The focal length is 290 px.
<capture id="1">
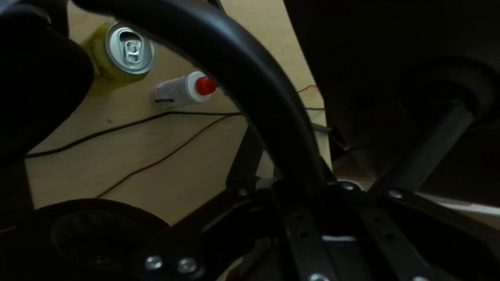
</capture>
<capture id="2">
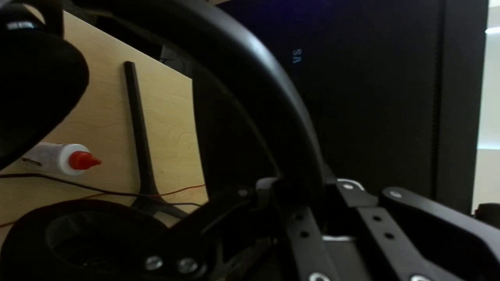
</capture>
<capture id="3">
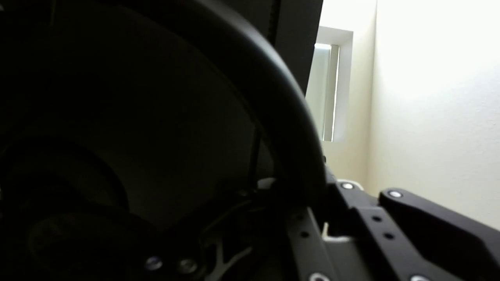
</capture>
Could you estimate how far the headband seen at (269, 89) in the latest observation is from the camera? Depth: 103 mm.
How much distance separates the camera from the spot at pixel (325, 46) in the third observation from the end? 445 mm or so.
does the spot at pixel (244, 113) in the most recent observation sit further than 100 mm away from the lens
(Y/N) Y
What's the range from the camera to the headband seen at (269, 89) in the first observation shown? It's 93 mm away.
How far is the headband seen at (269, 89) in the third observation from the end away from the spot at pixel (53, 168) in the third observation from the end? Somewhere around 348 mm.
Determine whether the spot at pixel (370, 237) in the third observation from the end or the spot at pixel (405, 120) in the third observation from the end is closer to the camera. Going with the spot at pixel (370, 237) in the third observation from the end.
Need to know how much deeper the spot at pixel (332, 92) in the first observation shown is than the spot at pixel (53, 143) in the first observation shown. Approximately 174 mm.
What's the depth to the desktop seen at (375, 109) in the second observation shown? It's roughly 376 mm from the lens.
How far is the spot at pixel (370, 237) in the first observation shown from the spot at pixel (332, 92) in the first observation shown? Looks like 456 mm.
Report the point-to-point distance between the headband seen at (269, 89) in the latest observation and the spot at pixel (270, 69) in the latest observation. Around 7 mm.
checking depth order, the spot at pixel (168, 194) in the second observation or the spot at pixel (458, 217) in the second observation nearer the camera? Should be the spot at pixel (458, 217) in the second observation.
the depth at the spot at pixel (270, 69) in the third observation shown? It's 101 mm away.
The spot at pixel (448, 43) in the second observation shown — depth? I'd say 335 mm.
